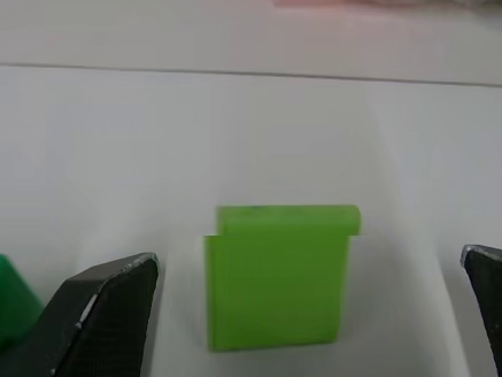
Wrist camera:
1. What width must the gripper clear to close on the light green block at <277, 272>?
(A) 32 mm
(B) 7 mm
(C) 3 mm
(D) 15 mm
(A) 32 mm
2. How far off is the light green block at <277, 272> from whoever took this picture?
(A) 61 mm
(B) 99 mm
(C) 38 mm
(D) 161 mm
(B) 99 mm
